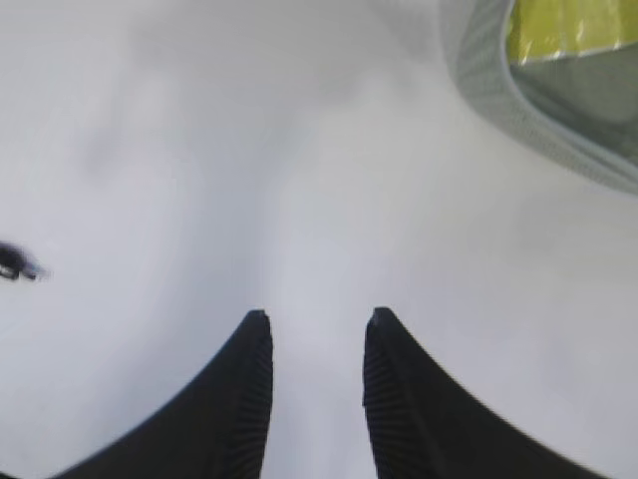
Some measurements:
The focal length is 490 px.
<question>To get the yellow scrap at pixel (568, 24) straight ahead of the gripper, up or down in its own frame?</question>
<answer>up</answer>
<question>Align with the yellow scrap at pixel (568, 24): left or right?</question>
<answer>right</answer>
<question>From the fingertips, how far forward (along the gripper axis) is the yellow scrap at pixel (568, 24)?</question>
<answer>19.6 cm</answer>
